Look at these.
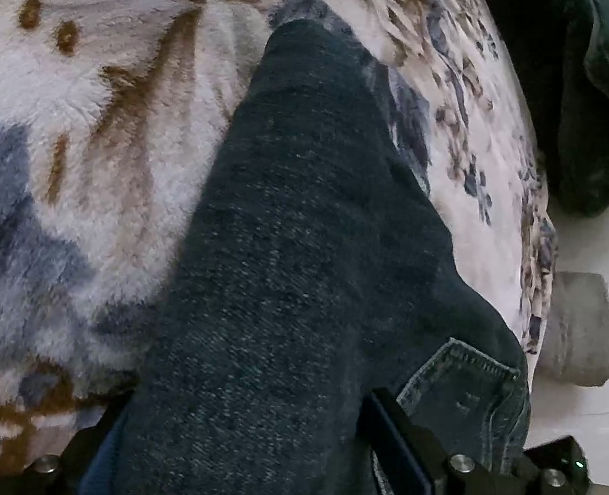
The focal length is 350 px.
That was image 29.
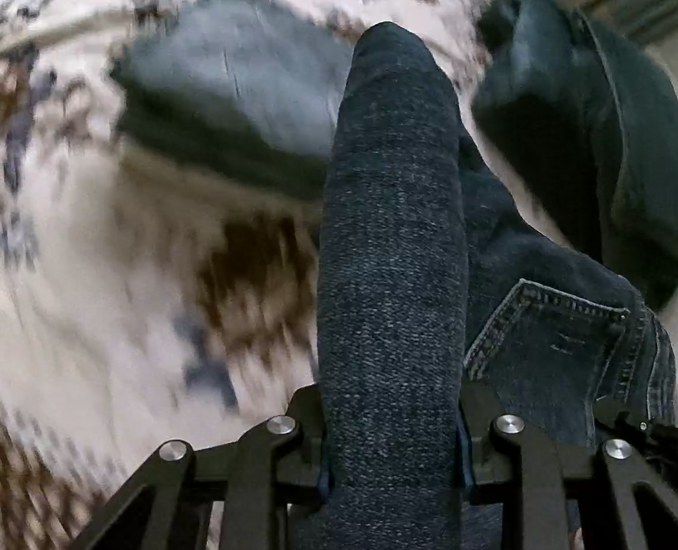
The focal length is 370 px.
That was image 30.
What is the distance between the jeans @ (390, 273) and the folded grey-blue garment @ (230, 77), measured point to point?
26.2 cm
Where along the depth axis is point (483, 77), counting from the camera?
71.8 cm
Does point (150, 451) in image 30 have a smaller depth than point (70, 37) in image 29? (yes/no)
no
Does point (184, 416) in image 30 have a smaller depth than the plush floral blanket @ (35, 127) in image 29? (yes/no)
no
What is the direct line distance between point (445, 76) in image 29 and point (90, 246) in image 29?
25.4 cm
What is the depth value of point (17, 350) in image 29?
6.3 cm
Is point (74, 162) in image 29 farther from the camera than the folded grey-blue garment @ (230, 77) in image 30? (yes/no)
no
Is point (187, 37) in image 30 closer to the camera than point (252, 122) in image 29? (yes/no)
no
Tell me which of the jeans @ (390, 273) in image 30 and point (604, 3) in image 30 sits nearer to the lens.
the jeans @ (390, 273) in image 30
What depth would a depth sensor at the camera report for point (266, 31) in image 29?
10.6 cm
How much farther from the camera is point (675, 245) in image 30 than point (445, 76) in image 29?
31.4 cm
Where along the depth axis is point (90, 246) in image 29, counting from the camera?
7.8 cm
